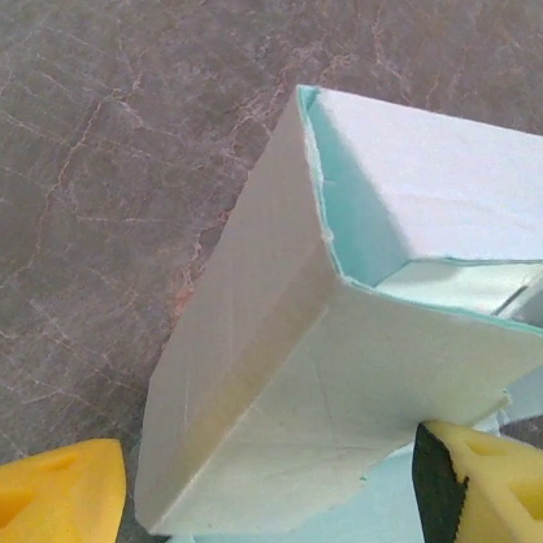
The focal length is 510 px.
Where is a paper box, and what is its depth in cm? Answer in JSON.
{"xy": [392, 237], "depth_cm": 7.1}
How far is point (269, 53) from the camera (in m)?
0.252
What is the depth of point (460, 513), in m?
0.072
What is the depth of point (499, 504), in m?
0.063
